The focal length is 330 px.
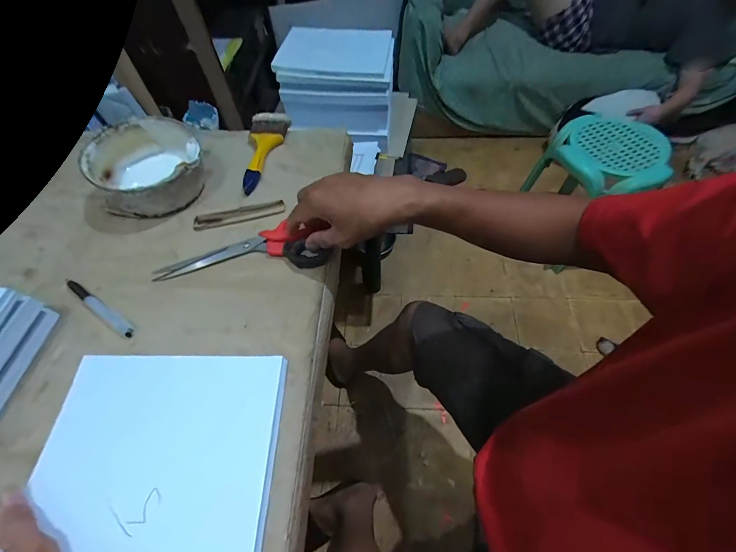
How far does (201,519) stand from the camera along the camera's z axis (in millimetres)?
292

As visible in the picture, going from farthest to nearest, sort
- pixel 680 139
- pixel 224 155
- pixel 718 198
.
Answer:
pixel 680 139 > pixel 224 155 > pixel 718 198

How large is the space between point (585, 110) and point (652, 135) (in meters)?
0.365

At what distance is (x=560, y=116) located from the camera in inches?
54.46

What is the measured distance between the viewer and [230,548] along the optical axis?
283 mm

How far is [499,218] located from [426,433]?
0.789 m

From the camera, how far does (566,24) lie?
1183 mm

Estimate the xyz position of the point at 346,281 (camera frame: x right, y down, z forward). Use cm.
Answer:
(-7.5, 1.8, 114.9)

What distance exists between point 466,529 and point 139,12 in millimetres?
1386

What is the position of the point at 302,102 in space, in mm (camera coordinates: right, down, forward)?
(-165, -437, 838)

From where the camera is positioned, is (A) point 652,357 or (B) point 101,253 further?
(B) point 101,253

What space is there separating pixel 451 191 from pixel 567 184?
44.89 inches

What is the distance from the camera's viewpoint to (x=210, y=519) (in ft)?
0.959

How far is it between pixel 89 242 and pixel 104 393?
0.228 m

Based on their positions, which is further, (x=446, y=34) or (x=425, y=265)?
(x=446, y=34)

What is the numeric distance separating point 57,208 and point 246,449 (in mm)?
456

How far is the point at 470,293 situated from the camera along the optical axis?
118.8 centimetres

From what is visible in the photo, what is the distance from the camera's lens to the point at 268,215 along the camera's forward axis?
1.528 feet

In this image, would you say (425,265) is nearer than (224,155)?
No

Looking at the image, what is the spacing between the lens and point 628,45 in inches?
47.62

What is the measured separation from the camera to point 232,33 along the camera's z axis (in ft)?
3.182

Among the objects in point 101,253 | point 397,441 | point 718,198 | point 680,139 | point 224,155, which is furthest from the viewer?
point 680,139

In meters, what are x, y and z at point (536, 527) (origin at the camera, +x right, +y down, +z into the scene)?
(0.174, 0.261, 0.346)
